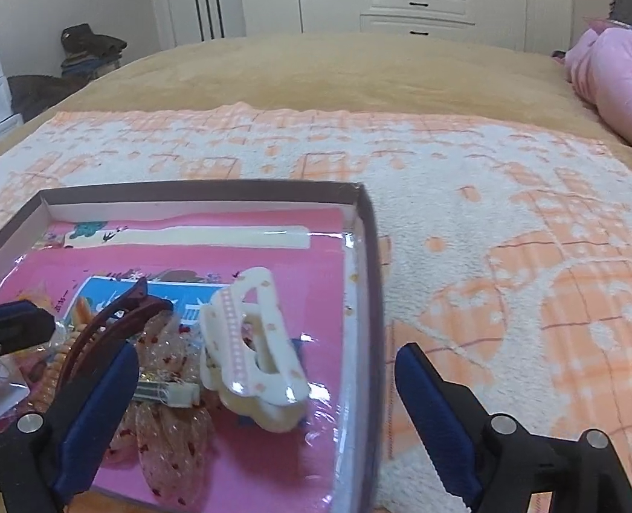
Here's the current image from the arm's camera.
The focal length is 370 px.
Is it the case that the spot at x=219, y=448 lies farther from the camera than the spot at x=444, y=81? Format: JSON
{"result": false}
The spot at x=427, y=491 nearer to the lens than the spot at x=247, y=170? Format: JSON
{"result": true}
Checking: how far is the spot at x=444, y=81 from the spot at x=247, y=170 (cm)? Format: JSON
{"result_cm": 54.9}
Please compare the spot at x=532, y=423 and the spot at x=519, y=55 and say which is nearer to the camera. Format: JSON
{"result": "spot at x=532, y=423"}
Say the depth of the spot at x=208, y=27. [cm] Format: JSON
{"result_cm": 264.7}
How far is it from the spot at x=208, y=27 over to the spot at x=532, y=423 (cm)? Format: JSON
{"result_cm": 337.8}
